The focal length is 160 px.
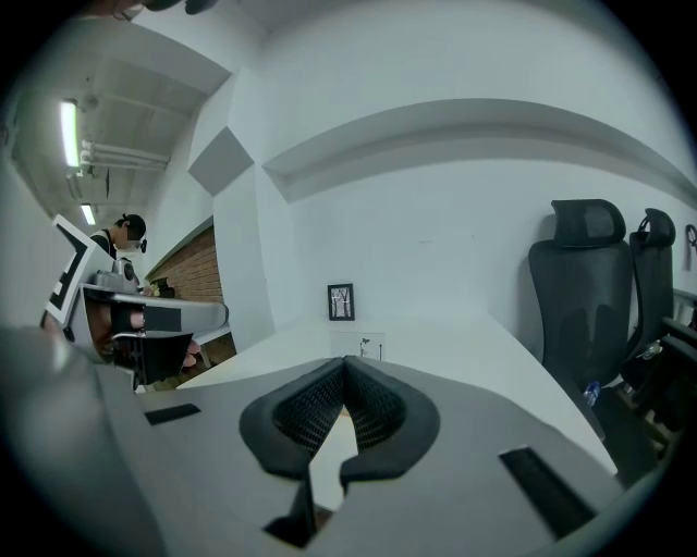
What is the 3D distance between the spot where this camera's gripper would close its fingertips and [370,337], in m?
0.144

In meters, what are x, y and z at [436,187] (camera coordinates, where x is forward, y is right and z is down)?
(0.509, 0.324, -0.323)

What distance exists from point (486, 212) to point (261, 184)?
0.880 meters

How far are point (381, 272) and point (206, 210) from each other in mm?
1193

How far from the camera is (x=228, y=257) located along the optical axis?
0.702 m

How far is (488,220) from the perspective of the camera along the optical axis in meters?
0.456

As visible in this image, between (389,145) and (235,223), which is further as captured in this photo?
(235,223)

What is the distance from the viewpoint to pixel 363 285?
0.664 m

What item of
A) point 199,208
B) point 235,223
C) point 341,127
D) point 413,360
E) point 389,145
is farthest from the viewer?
point 199,208

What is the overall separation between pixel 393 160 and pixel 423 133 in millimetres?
169

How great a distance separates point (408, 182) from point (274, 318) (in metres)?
0.744

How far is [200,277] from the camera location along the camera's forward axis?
1.253 metres

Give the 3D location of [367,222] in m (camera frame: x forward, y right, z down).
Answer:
(0.622, 0.082, -0.213)

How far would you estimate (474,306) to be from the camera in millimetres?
511

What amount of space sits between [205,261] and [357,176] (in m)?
1.428

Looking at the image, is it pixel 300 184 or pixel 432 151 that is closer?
pixel 432 151

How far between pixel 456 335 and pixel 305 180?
85.9 cm

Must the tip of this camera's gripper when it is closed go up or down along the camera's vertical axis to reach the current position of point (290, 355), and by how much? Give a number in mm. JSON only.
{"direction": "down", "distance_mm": 174}

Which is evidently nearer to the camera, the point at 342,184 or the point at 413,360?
the point at 413,360

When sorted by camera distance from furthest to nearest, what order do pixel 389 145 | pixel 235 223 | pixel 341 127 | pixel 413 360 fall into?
1. pixel 235 223
2. pixel 389 145
3. pixel 341 127
4. pixel 413 360

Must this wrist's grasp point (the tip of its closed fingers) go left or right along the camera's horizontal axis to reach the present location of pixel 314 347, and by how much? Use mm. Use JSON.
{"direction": "left", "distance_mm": 91}

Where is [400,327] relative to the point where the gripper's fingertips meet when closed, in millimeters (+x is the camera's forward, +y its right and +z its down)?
(421, 188, 120)

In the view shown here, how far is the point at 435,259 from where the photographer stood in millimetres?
548

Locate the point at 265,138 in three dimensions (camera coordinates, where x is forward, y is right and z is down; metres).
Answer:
(0.566, -0.365, -0.622)

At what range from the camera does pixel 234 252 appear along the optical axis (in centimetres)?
67.5

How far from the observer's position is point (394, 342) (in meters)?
0.446

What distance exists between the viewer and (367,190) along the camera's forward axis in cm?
60.3
